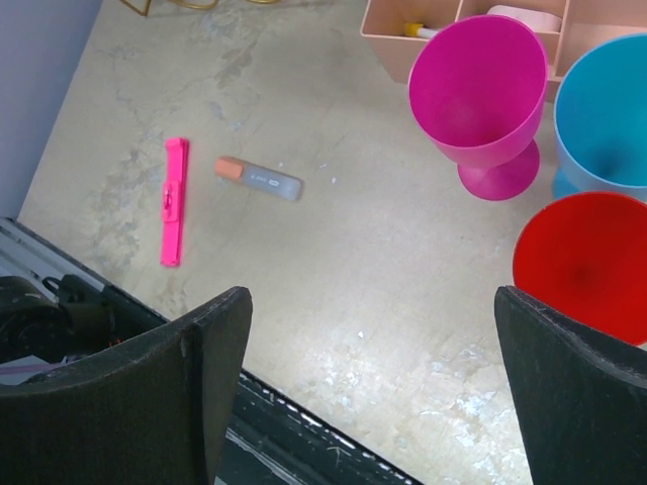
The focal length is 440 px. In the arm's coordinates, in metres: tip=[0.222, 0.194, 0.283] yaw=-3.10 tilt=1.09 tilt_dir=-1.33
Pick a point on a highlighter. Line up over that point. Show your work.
Highlighter: pixel (234, 169)
Where the gripper would land: (486, 310)
Error right in the image ≈ -0.271 m
Error up in the image ≈ 0.162 m
Image right, in the arm's axes = (cos(yaw), sin(yaw)) = (cos(-3.10), sin(-3.10)) = (-0.999, -0.042)
Image up, in the arm's axes = (-sin(yaw), cos(yaw)) = (0.042, -0.999)
Move = error right × image right + error up × image up = -0.271 × (-0.999, -0.042) + 0.162 × (0.042, -0.999) = (0.278, -0.150) m
New position = tip + move = (0.222, 0.194) + (0.278, -0.150) = (0.500, 0.044) m
Distance to move = √(0.278² + (-0.150)²) = 0.316 m
Lined up to begin with (within 0.02 m)? 0.316 ≥ 0.02, so no
